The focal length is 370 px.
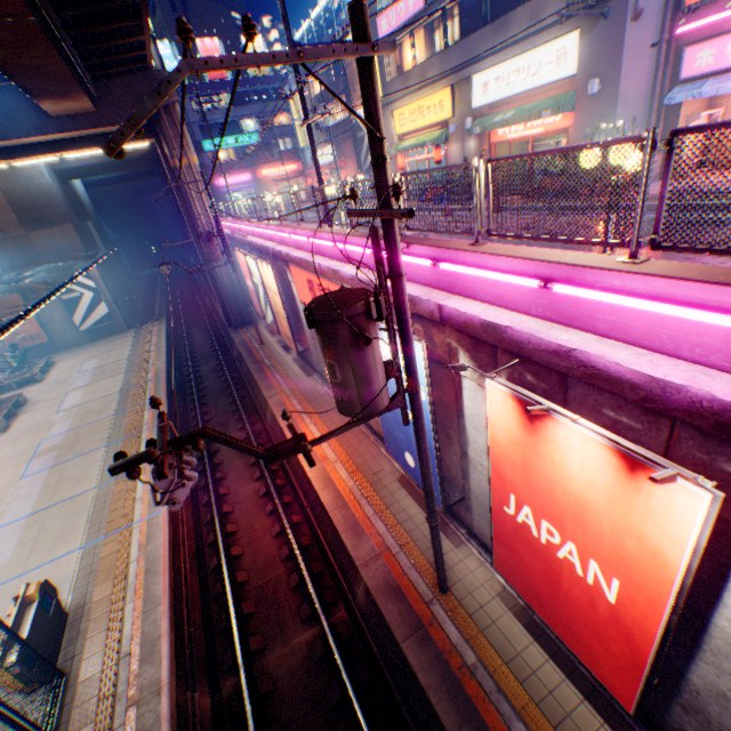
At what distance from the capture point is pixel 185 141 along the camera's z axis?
22.0 m

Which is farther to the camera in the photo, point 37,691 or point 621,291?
point 37,691

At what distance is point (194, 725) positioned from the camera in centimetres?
760

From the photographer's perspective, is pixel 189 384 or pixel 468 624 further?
pixel 189 384

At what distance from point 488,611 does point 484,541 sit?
4.60 ft

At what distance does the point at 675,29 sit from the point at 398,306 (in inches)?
616

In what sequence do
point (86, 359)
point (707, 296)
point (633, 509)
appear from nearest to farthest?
point (707, 296) → point (633, 509) → point (86, 359)

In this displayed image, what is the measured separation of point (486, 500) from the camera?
7.86 metres

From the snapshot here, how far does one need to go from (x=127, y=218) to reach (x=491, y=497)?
84.8 metres

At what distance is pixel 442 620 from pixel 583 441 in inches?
232

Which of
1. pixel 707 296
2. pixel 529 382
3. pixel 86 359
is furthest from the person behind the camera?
pixel 86 359

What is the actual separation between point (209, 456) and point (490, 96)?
806 inches

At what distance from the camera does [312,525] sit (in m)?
12.2

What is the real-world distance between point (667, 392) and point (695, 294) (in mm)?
964

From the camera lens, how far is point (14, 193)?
26.3 m

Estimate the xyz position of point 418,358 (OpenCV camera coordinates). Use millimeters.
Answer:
(981, -137, 6754)

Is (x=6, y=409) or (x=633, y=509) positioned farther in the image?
(x=6, y=409)

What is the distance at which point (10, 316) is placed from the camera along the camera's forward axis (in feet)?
35.9

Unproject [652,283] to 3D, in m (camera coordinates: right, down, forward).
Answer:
(2.95, -0.84, 3.76)

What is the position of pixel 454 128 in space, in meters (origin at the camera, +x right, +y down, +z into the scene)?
(4.61, -12.34, 19.03)

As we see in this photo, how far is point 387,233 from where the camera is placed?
4.59 metres

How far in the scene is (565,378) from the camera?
187 inches

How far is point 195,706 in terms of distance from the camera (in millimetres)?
7875
